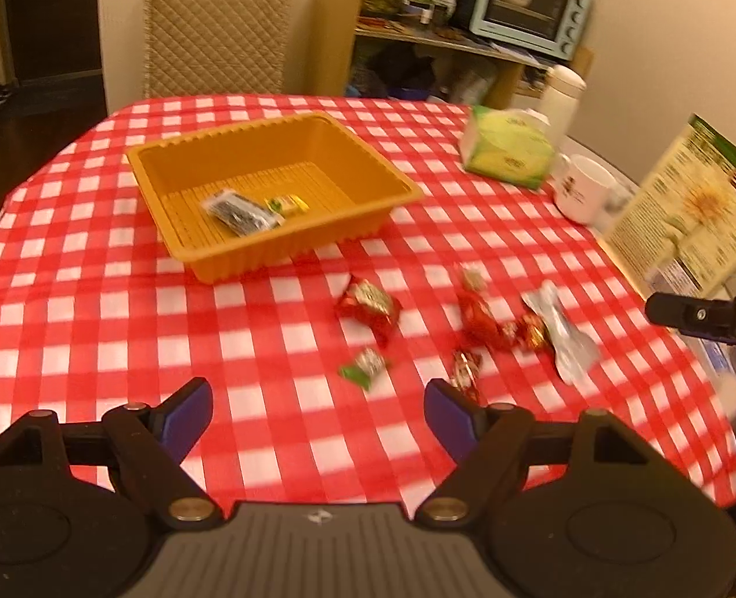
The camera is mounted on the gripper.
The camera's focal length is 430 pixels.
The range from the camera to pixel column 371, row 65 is 137 cm.
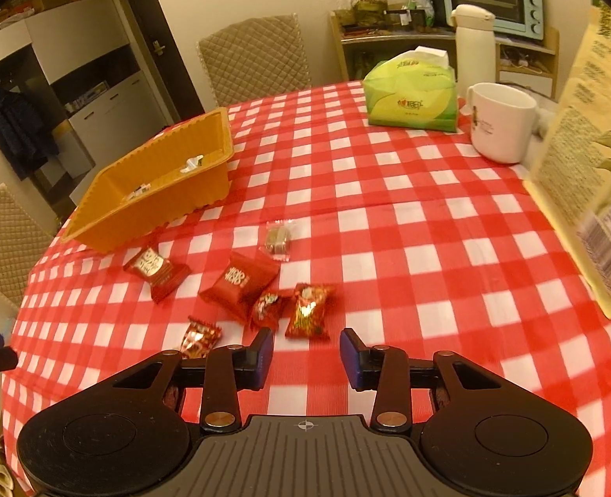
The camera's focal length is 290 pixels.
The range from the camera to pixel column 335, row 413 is 17 cm.
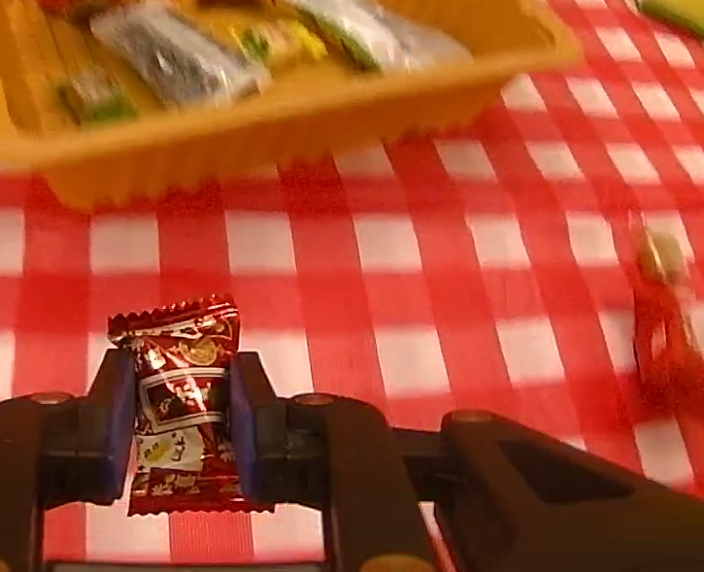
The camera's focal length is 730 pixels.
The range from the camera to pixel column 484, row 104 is 35 cm.
